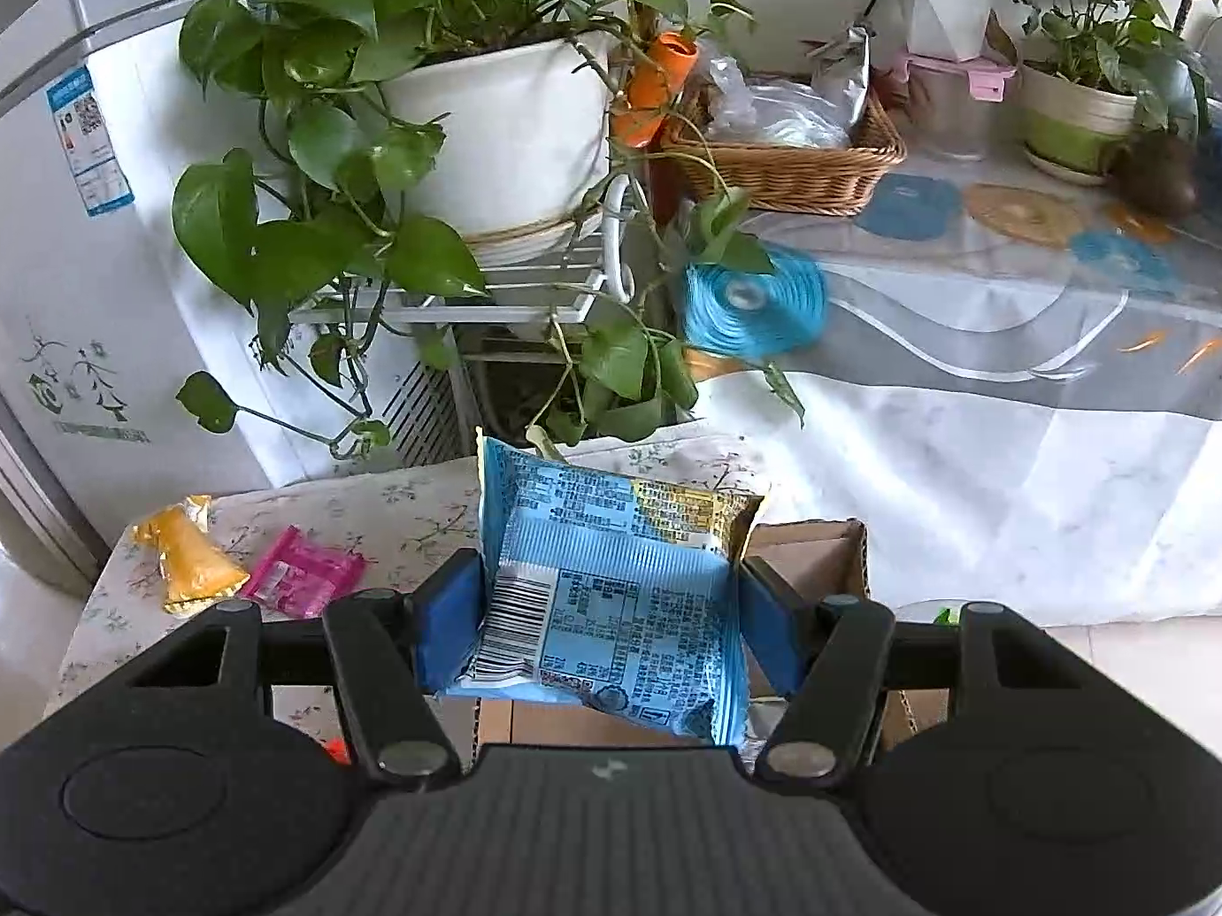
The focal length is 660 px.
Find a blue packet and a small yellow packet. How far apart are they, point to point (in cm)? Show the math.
Blue packet: pixel (610, 605), depth ≈ 12.7 cm
Small yellow packet: pixel (196, 573), depth ≈ 40.9 cm
Offset in the image plane ≈ 31.4 cm
Depth offset = 40.9 - 12.7 = 28.2 cm
Total distance = sqrt(offset in the image plane^2 + depth offset^2) = sqrt(31.4^2 + 28.2^2) = 42.2 cm
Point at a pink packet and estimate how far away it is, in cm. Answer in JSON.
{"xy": [300, 577], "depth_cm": 42.7}
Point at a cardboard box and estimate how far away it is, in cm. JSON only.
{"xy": [821, 558], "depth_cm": 32.2}
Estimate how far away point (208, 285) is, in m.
0.426
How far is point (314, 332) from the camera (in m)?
0.562
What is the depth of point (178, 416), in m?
0.489
